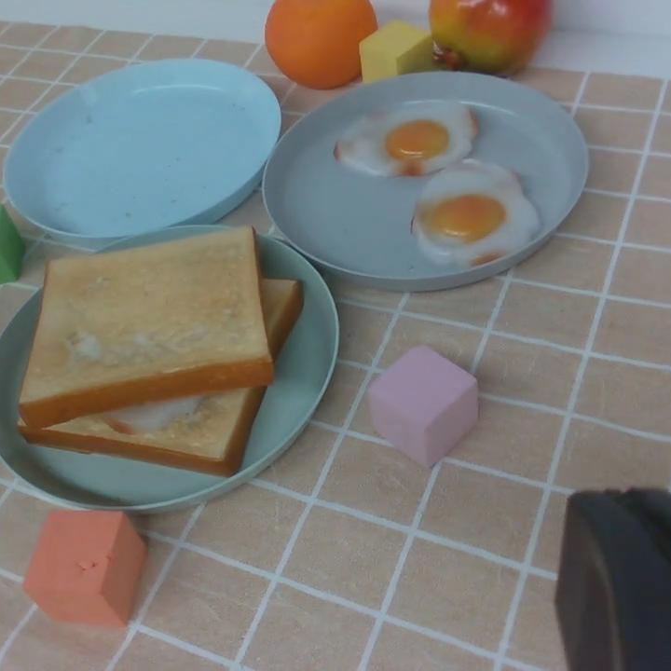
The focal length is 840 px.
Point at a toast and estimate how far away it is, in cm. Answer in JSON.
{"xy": [149, 327], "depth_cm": 40.9}
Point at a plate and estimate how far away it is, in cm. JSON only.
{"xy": [339, 211], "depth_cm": 50.5}
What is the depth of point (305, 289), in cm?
45.5
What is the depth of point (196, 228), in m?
0.489
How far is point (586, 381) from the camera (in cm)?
39.8
